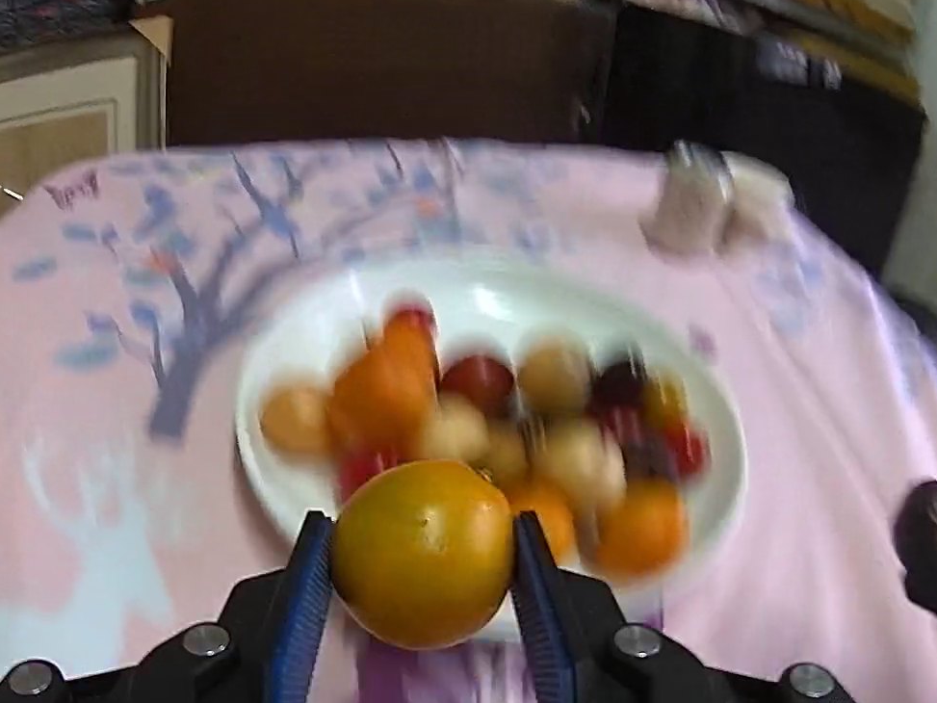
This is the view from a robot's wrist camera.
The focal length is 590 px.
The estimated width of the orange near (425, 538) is 0.035 meters.
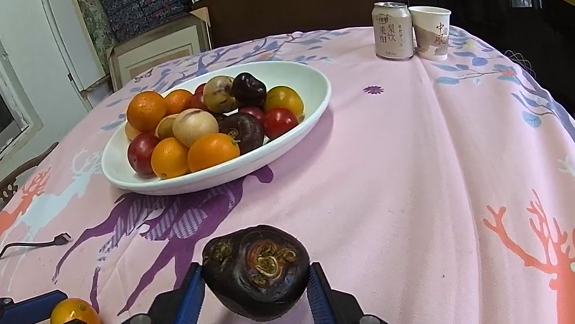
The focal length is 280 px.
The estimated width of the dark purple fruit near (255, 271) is 0.044 meters.
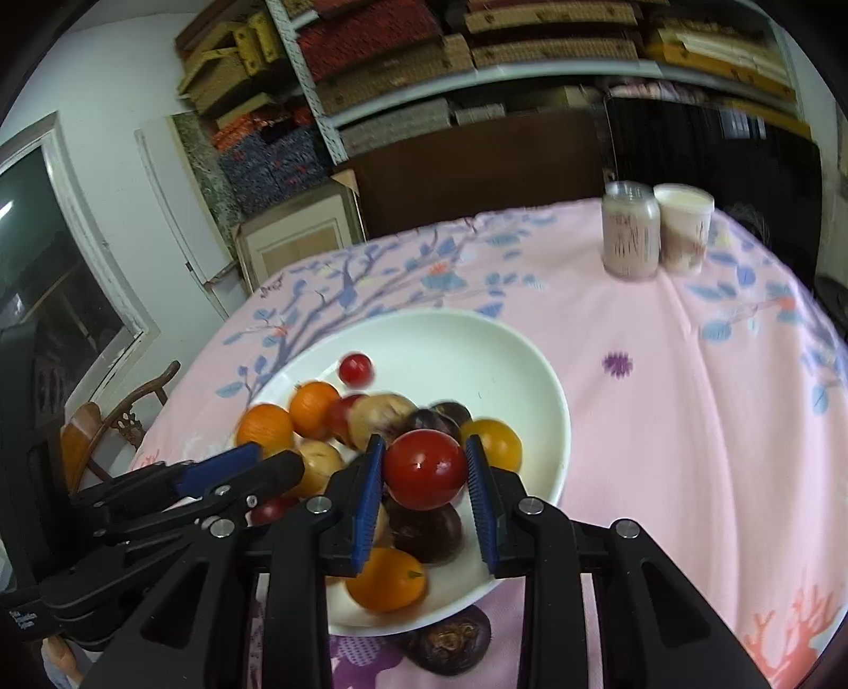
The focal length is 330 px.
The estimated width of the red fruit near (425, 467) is 0.029 meters.
